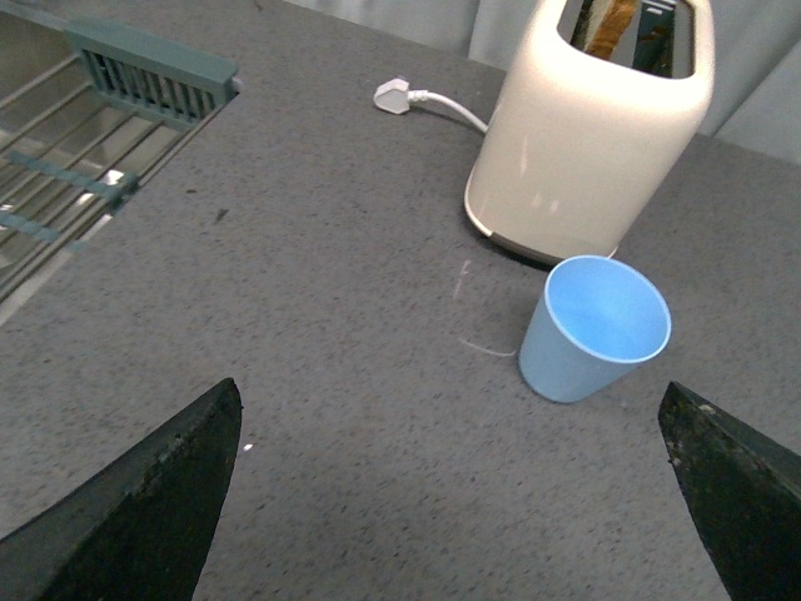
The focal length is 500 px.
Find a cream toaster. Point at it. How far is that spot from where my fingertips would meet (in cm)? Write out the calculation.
Where the fingertips would meet: pixel (450, 398), depth ≈ 10.2 cm
Cream toaster: pixel (600, 125), depth ≈ 31.2 cm
Forward = object depth - fingertip depth = 31.2 - 10.2 = 21.0 cm
Right of the fingertips ≈ 11.5 cm
Down from the fingertips ≈ -13.3 cm
Total distance = √(forward² + right² + down²) = √(21.0² + 11.5² + (-13.3)²) = 27.4 cm
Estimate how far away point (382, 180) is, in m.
0.460
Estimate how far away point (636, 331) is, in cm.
31.8
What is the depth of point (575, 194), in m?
0.354
